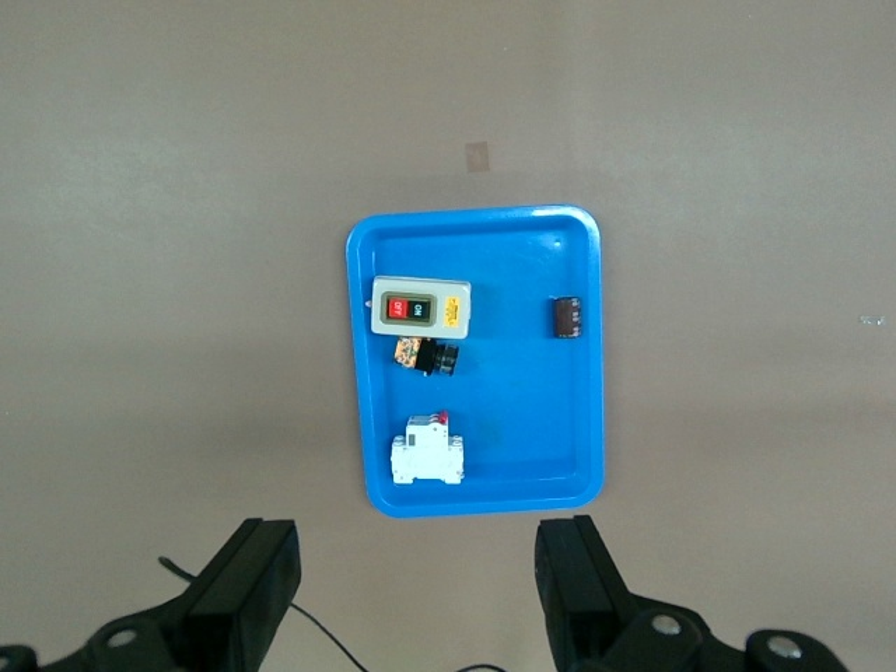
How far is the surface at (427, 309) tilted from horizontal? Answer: 3°
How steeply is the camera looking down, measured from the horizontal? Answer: 81°
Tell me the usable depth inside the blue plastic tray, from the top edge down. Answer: 0.030 m
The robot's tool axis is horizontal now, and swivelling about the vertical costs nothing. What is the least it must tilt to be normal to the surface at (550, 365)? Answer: 89°
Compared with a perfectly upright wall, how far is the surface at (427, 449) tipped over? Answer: 88°
